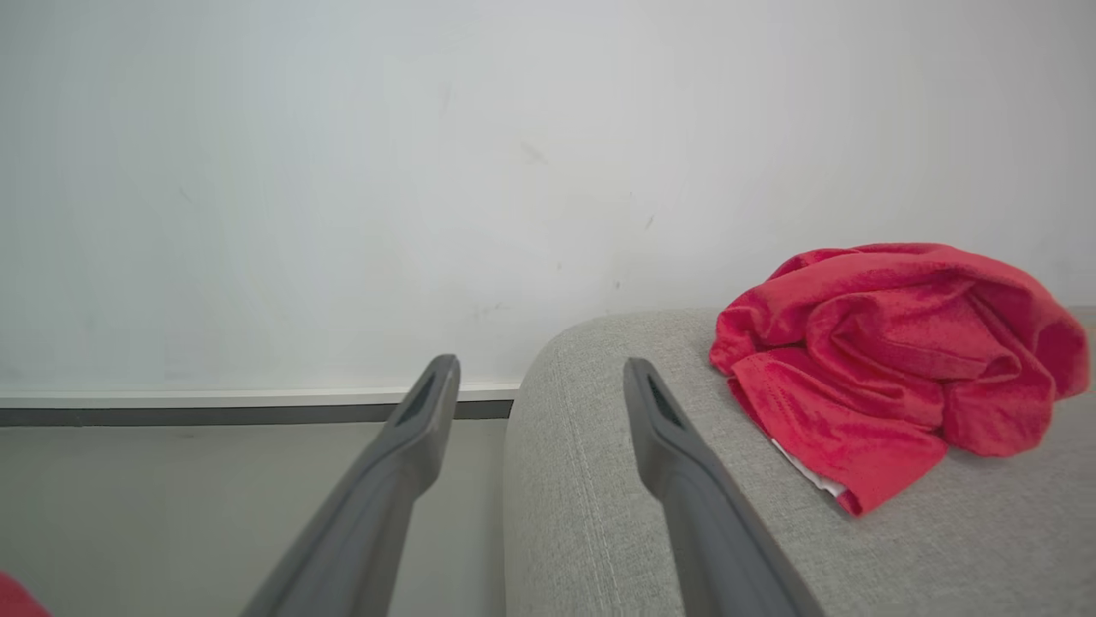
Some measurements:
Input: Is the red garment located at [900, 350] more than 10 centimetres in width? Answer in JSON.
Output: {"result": true}
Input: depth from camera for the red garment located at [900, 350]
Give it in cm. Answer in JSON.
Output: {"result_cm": 20.4}
